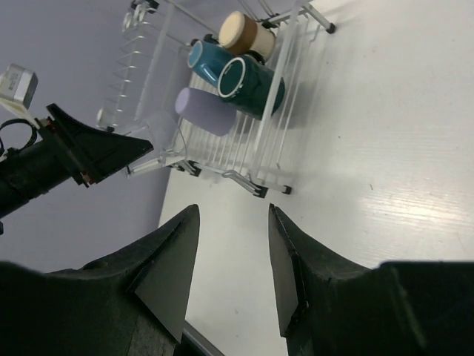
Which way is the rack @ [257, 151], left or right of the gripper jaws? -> The rack @ [257, 151]? right.
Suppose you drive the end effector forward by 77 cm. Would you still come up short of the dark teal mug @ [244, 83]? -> no
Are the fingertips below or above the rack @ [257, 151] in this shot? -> In the shot, the fingertips are below the rack @ [257, 151].
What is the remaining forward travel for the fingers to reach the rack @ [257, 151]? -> About 23.7 cm, forward only.
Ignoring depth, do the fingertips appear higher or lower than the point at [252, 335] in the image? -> In the image, the fingertips appear higher than the point at [252, 335].
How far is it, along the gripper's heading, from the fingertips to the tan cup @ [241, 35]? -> Looks like 43.0 cm.
